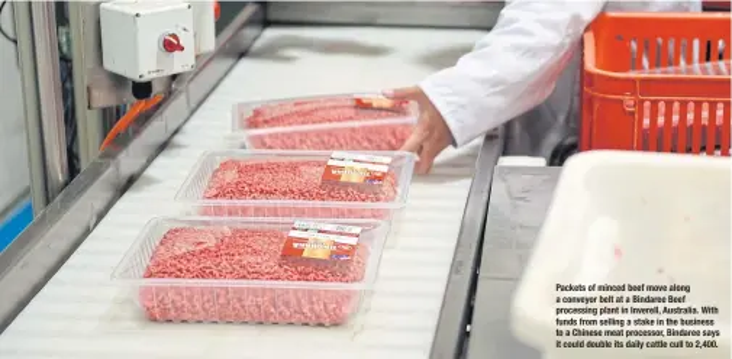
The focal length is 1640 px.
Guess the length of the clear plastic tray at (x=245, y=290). 0.27 metres
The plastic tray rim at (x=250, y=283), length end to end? 0.28 metres
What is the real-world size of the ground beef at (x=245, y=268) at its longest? 0.22 metres
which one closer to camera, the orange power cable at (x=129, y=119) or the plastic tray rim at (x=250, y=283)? the plastic tray rim
